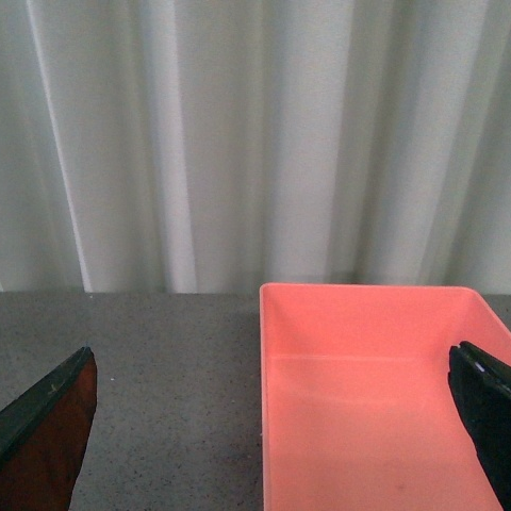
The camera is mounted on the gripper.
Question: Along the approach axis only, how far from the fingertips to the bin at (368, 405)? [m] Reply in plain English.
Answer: Measured along the approach axis, the fingertips are short of the bin at (368, 405) by 0.250 m.

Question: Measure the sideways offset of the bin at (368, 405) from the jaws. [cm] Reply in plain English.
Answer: Laterally, the bin at (368, 405) lies away from the gripper tips by 14.6 cm to the right.

